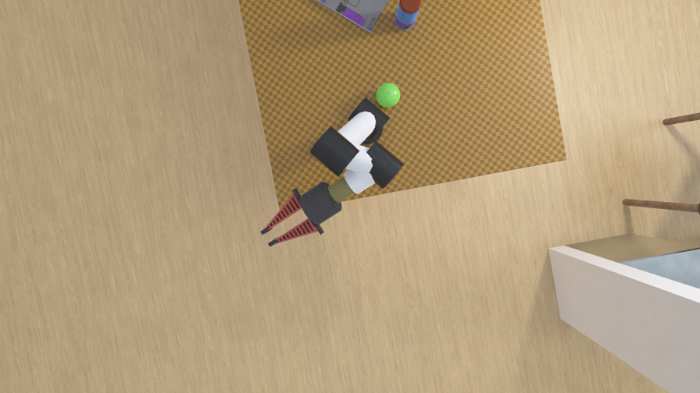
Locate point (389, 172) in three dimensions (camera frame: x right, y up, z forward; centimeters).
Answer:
(7.6, 4.6, 88.0)

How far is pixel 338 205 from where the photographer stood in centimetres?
93.9

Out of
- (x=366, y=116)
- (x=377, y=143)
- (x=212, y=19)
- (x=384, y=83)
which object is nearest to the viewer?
(x=377, y=143)

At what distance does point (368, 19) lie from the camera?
121.8 centimetres

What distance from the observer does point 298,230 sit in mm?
964

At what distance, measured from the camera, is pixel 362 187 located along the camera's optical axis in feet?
2.986

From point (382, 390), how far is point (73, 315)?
1402 mm

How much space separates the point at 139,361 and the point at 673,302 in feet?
6.593

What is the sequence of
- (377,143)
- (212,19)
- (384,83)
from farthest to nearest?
(212,19)
(384,83)
(377,143)

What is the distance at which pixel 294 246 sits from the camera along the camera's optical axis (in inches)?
78.08

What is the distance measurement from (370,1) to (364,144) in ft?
1.247

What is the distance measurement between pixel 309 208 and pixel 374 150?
175 millimetres

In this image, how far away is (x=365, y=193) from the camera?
1.253 metres

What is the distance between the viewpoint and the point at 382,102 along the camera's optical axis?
119.7 cm

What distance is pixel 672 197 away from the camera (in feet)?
6.438

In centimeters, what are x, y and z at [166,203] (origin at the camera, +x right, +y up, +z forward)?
(-80.0, -3.2, 198.0)

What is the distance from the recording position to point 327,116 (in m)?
1.245

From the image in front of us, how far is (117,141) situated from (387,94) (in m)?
1.357

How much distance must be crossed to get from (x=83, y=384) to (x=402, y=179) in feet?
5.789

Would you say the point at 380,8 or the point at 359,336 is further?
the point at 359,336

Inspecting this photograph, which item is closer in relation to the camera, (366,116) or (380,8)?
(366,116)

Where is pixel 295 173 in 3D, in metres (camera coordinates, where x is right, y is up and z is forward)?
(-0.149, 0.063, 1.252)

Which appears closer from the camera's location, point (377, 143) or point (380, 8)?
point (377, 143)
